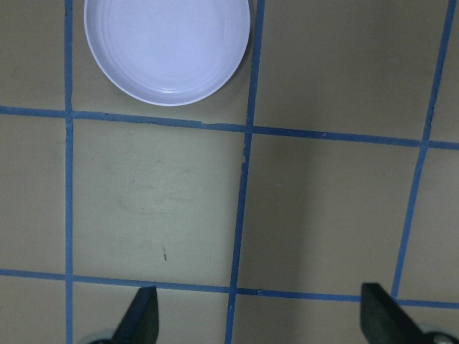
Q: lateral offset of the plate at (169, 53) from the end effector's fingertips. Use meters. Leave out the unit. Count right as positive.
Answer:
-0.094
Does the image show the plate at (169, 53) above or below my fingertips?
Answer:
above
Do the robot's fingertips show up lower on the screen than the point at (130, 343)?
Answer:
no
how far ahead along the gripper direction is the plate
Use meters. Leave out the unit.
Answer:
0.290
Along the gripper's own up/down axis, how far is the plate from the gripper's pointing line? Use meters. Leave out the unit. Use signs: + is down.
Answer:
-0.180
